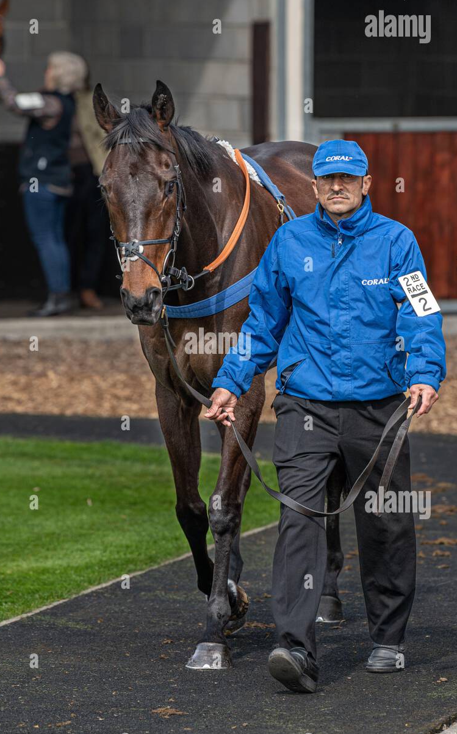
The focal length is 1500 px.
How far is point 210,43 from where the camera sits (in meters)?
17.9

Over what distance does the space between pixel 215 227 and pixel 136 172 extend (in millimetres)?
770

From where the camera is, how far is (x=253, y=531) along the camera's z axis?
8.36 m

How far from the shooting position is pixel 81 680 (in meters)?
5.58

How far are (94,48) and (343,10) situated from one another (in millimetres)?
3955

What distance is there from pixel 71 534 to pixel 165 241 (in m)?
3.04

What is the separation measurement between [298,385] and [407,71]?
1102 cm

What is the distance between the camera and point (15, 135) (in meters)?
18.6

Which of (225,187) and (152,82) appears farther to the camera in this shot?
(152,82)

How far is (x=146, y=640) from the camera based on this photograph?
616 centimetres

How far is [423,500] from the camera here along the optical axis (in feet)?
29.3

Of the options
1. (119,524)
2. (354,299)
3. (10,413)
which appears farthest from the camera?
(10,413)

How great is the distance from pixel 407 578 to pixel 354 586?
161 centimetres

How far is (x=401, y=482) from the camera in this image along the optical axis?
5.54 metres

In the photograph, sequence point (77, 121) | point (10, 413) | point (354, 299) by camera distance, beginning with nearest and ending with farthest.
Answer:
point (354, 299)
point (10, 413)
point (77, 121)

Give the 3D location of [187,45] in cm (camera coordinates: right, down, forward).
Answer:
(-49, -386, 1795)

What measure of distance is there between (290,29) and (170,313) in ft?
33.1

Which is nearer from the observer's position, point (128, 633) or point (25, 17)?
point (128, 633)

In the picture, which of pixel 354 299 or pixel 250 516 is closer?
pixel 354 299

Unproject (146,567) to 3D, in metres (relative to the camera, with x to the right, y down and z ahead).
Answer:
(-0.41, 1.00, 7.50)

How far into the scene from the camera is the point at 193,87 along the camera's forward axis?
58.9 feet

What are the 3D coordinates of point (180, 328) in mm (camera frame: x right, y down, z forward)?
(-198, -160, 6234)

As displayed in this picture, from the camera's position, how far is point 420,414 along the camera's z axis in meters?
5.25
